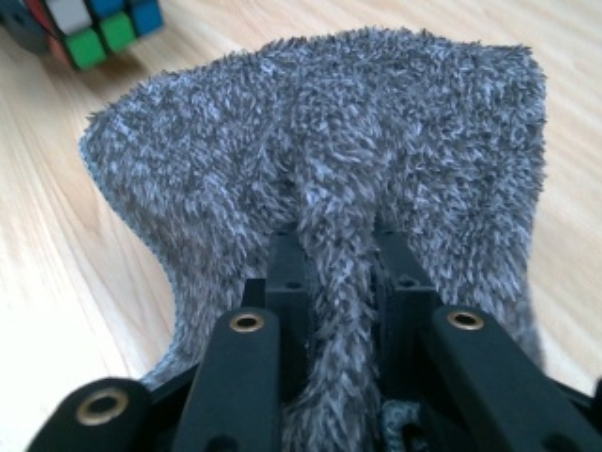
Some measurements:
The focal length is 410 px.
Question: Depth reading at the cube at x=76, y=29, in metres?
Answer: The scene depth at the cube at x=76, y=29 is 0.197 m.

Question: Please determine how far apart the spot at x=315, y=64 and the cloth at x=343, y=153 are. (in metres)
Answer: The segment joining the spot at x=315, y=64 and the cloth at x=343, y=153 has a length of 0.059 m.

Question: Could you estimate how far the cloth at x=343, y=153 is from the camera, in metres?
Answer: The z-distance from the camera to the cloth at x=343, y=153 is 0.113 m.

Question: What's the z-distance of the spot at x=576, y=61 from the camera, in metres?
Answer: The distance between the lens and the spot at x=576, y=61 is 0.265 m.

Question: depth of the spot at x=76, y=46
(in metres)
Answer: The scene depth at the spot at x=76, y=46 is 0.202 m.

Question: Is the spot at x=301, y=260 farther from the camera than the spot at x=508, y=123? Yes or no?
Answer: No

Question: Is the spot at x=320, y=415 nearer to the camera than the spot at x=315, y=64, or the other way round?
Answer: Comparing the spot at x=315, y=64 with the spot at x=320, y=415, the nearer to the camera is the spot at x=320, y=415.

